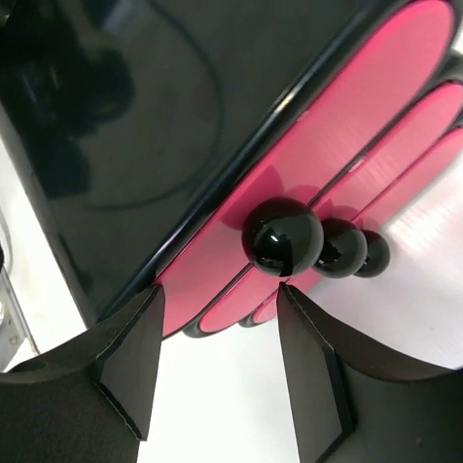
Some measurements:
At which pixel can you see a round black knob, and how far away, in centimetres?
=> [283, 234], 13.2 centimeters
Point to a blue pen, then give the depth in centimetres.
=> blue pen not visible
